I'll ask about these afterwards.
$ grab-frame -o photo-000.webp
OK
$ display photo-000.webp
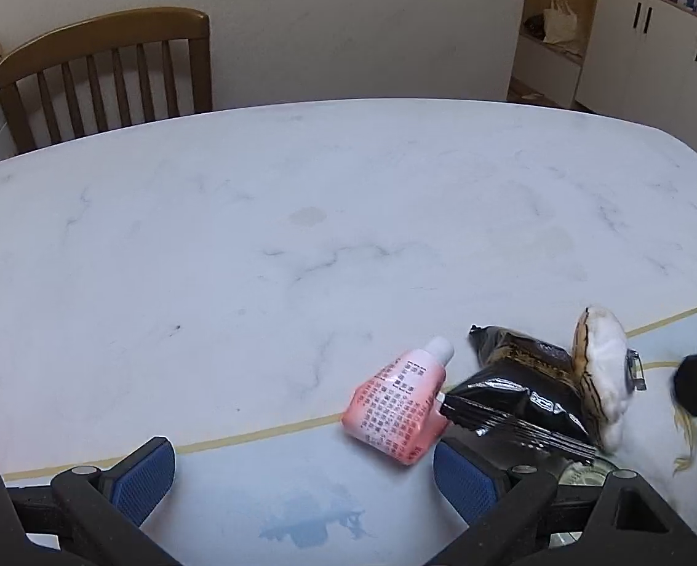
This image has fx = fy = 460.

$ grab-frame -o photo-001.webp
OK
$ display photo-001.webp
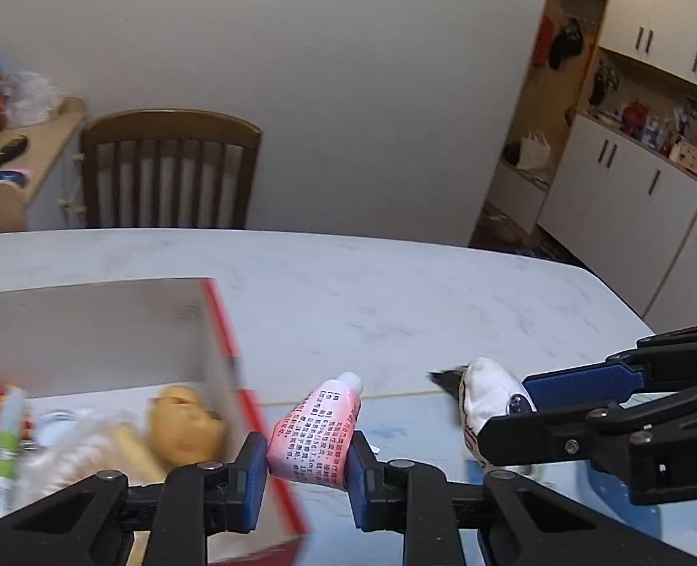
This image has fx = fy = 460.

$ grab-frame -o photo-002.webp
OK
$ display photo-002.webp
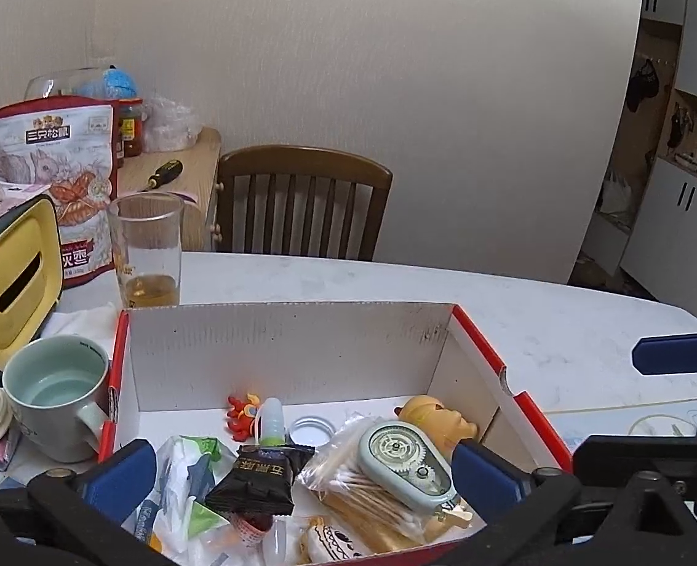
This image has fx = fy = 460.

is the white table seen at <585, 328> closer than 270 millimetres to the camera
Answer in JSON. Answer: {"result": false}
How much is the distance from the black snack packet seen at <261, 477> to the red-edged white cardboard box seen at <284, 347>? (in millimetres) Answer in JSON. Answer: {"result_mm": 128}
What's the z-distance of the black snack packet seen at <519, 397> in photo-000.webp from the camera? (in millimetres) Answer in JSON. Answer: {"result_mm": 146}
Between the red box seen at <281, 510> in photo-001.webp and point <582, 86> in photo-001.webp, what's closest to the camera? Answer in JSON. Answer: {"result": "red box seen at <281, 510> in photo-001.webp"}
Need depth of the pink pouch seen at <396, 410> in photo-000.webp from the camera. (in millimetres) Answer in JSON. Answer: {"result_mm": 154}
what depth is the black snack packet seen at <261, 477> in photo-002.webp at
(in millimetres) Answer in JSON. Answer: {"result_mm": 261}
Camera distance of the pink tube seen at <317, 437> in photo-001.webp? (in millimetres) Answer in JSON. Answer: {"result_mm": 141}
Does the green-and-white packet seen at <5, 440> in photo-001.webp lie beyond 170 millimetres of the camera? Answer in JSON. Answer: {"result": true}
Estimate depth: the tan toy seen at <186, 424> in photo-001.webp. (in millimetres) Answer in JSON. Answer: {"result_mm": 273}
